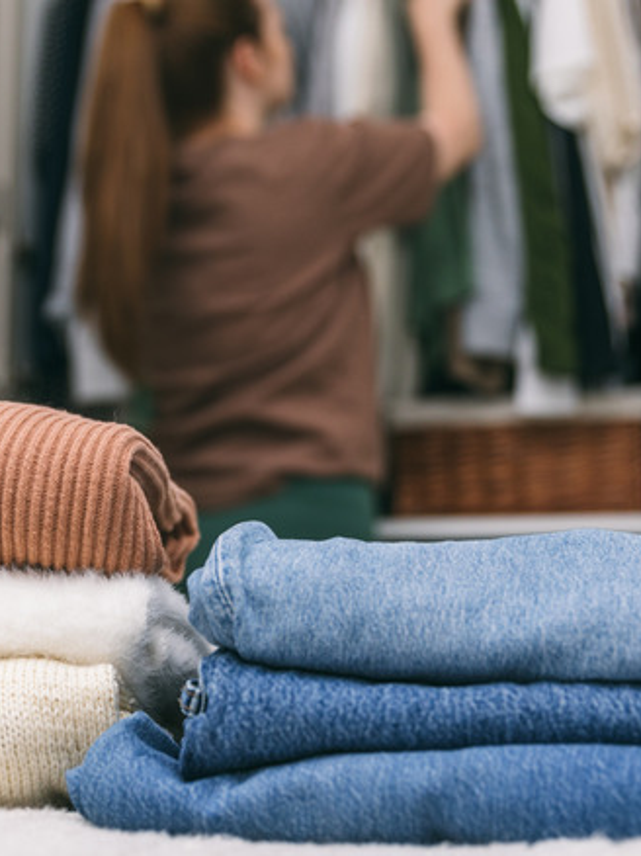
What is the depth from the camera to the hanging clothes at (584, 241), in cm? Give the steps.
Edges: (573, 131), (599, 387)
Real span parallel to the image plane ≈ 37.9 cm
Apparent span = √((599 - 573)² + (387 - 131)²) = 257 px
Focal length ≈ 1290 px
Distance from the camera = focal length × real span / apparent span = 1290 × 37.9 / 257 = 190.2 cm
